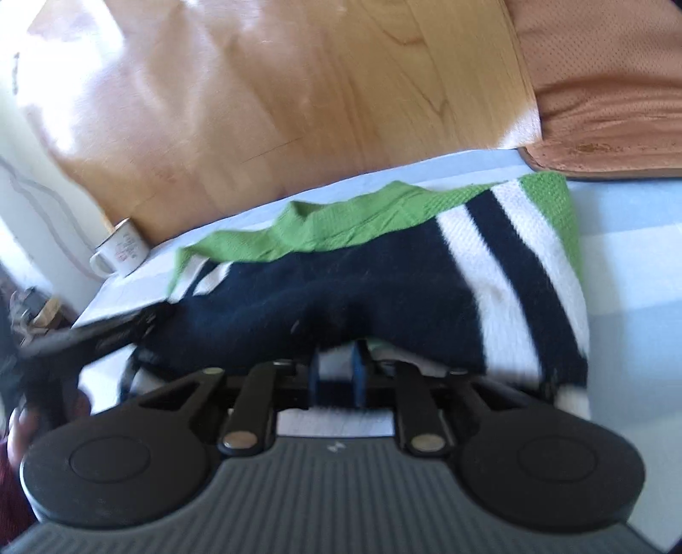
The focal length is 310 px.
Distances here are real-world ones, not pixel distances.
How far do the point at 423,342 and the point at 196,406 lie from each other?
10.1cm

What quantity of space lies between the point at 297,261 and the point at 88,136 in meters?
0.469

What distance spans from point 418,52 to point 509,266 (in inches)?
9.72

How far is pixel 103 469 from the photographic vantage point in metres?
0.038

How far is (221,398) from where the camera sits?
78 mm

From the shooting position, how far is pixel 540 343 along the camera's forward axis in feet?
0.341

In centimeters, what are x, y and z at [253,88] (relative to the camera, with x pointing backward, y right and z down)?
(-31.7, -9.3, -21.7)

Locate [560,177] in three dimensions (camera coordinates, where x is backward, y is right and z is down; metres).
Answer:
(-0.159, 0.147, -0.062)

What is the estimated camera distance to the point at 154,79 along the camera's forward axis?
1.021ft

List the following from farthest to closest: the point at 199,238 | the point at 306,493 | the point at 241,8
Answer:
1. the point at 199,238
2. the point at 241,8
3. the point at 306,493

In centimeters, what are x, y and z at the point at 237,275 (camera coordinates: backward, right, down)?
(-27.6, -8.6, 0.2)

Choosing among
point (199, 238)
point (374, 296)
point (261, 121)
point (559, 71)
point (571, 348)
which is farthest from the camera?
point (199, 238)

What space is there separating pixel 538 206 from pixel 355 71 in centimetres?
23.9

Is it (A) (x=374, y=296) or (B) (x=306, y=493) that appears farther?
(A) (x=374, y=296)

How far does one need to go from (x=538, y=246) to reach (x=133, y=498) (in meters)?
0.174

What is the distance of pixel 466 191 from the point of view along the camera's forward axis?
19.5cm

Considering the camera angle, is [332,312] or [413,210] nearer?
[332,312]

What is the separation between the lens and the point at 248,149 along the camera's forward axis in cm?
37.8

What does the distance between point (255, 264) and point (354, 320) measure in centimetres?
14.6

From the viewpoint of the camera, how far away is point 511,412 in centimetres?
6.0

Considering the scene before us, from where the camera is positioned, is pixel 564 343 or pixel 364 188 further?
pixel 364 188

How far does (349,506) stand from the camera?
0.040 metres

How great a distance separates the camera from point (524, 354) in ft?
0.350
